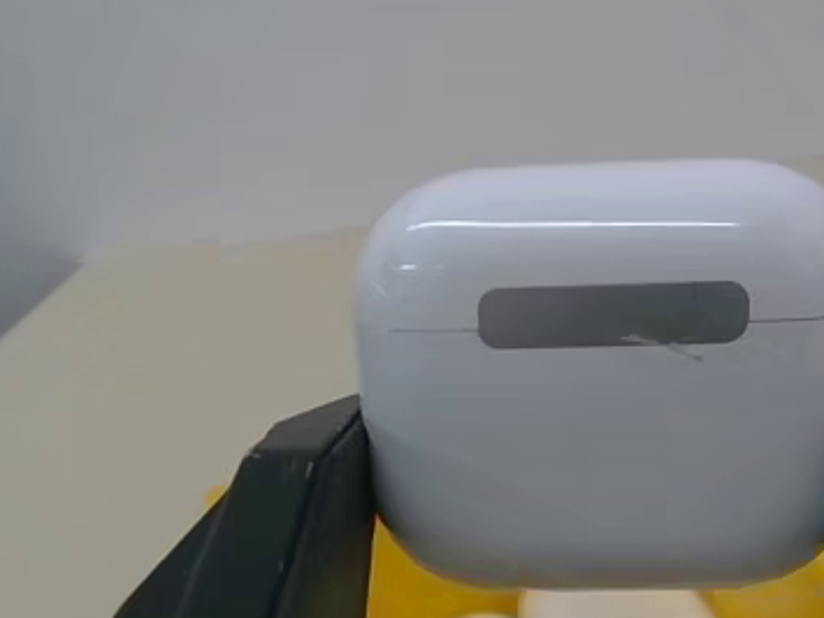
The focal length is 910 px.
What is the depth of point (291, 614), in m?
0.064
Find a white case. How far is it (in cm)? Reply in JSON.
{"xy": [613, 356], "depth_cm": 8.2}
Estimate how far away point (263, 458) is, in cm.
8.0
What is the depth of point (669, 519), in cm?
8.7
